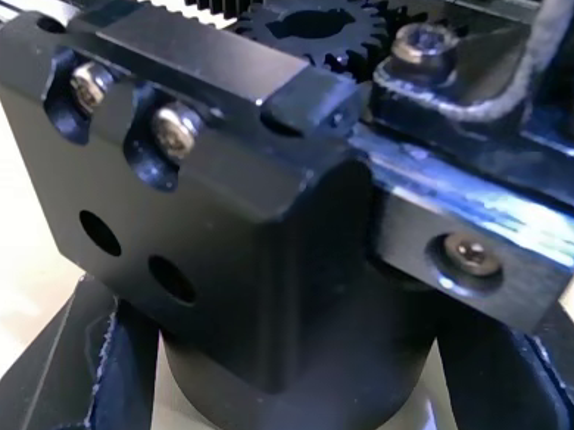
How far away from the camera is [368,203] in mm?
55

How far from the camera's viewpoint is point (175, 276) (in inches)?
2.39

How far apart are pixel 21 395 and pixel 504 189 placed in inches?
2.08

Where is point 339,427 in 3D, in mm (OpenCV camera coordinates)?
(7, 30, 83)

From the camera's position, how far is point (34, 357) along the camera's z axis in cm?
6.4

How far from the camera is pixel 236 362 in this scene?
0.06m

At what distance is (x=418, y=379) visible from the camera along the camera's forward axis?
95 mm

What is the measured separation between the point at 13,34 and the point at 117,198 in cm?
2.1

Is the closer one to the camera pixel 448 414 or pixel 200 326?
pixel 200 326

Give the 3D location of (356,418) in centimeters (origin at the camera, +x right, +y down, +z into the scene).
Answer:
(1.0, 2.9, 8.3)

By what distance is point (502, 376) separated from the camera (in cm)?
7.1

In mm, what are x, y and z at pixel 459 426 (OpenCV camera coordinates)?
(23, 28, 79)

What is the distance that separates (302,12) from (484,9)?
0.83 inches

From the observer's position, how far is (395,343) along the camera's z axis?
0.242 feet

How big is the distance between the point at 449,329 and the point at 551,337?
0.02 meters

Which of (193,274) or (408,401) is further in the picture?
(408,401)

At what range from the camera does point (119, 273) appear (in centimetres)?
6.4

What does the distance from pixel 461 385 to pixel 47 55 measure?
65 millimetres

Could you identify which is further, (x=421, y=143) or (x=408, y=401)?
(x=408, y=401)

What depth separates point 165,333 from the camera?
0.261 ft
